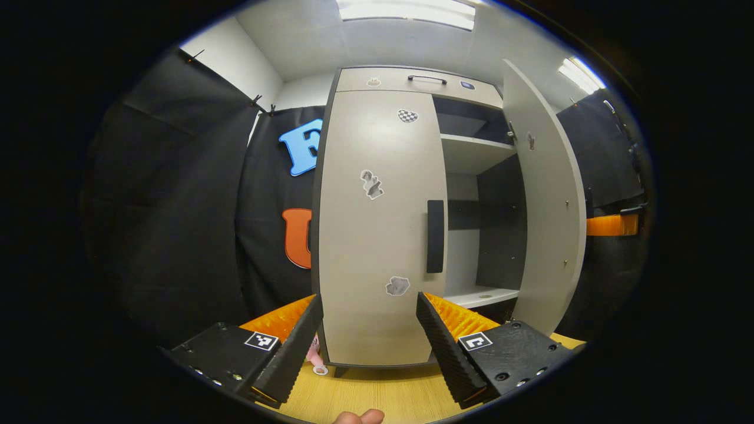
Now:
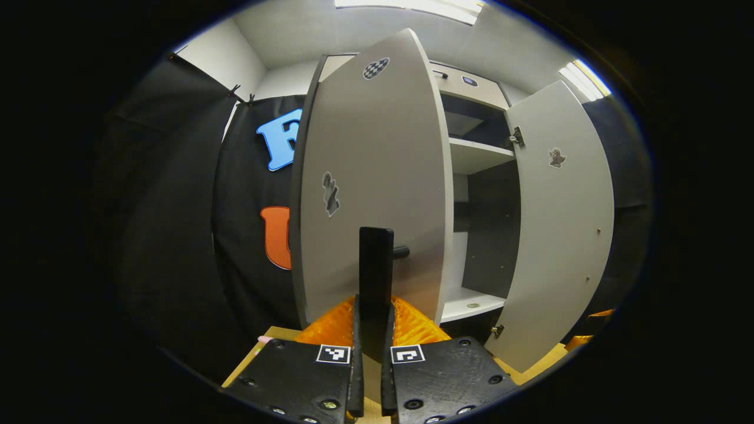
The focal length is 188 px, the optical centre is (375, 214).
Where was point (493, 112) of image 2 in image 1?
[492, 112]
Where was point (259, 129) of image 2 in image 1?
[281, 138]
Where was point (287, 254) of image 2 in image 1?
[307, 254]
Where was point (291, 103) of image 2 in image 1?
[311, 114]
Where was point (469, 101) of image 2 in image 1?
[468, 103]
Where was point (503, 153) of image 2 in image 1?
[503, 147]
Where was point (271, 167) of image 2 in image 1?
[293, 172]
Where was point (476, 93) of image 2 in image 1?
[474, 95]
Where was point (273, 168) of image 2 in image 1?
[294, 173]
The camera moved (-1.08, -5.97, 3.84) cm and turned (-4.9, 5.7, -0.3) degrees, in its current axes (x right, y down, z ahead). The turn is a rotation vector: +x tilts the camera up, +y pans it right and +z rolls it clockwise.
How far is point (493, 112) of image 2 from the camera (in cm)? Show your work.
Same point in image 1: (492, 112)
Lens distortion: too large to triangulate
Depth: about 36.1 cm
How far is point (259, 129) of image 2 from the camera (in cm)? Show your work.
Same point in image 1: (281, 138)
Lens distortion: too large to triangulate
Depth: about 67.1 cm
